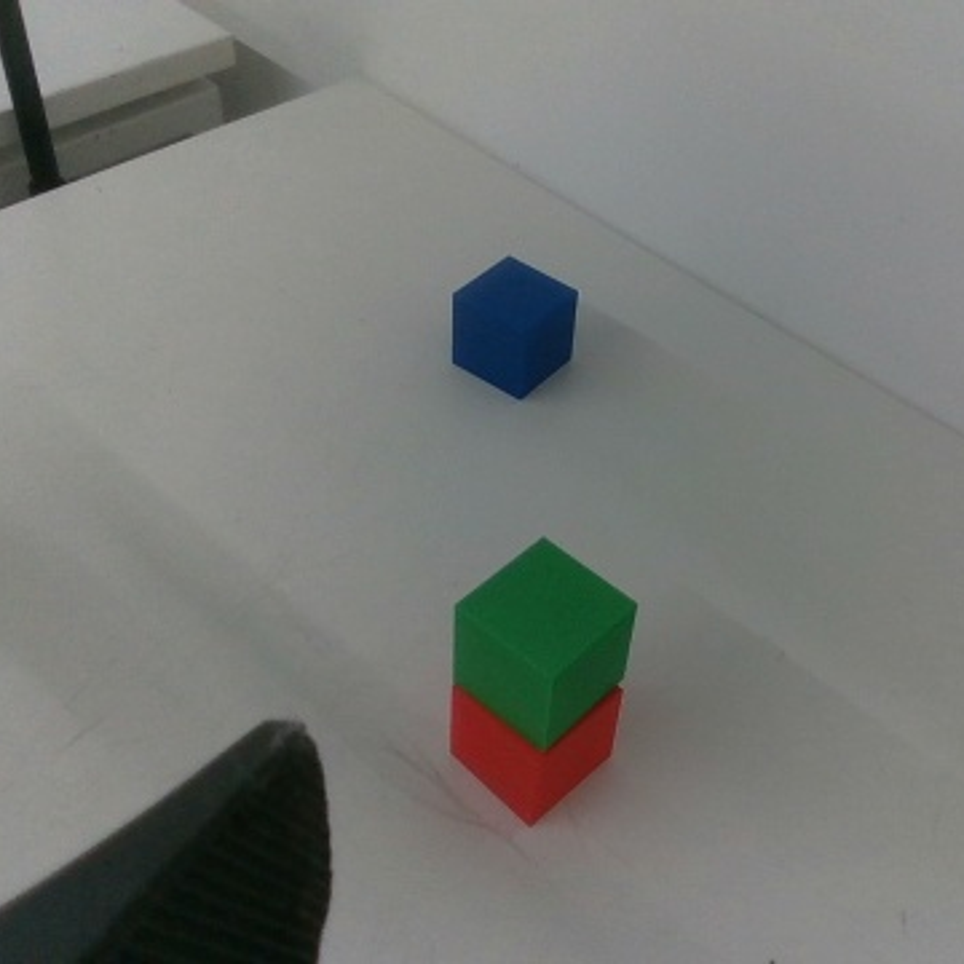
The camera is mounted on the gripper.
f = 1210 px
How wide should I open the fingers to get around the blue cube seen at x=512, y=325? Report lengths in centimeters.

Width-wise, the blue cube seen at x=512, y=325 comes in at 8.1 cm.

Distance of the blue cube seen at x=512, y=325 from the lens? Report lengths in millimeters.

The distance from the camera to the blue cube seen at x=512, y=325 is 671 mm.

